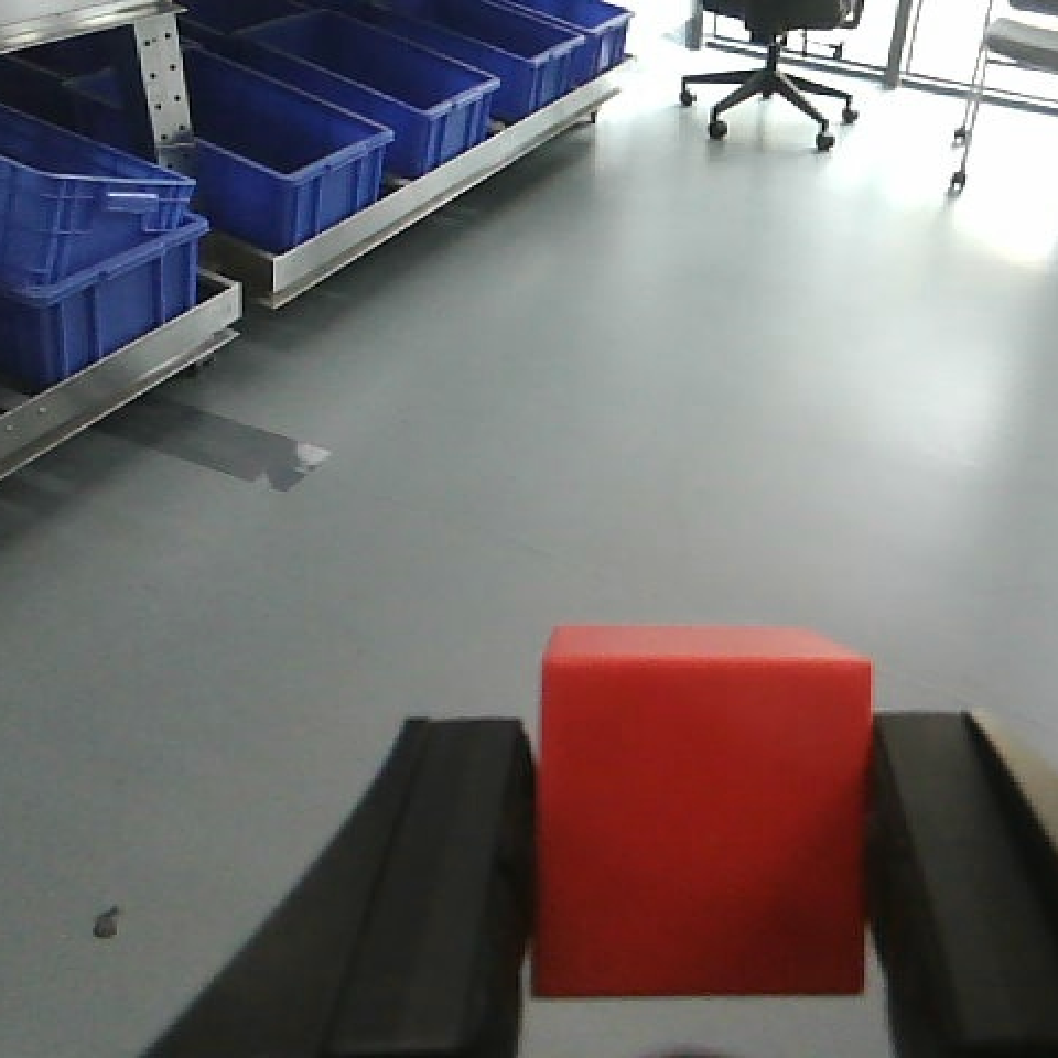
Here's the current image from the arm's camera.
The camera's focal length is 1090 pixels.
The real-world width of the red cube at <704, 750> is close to 0.03 m.
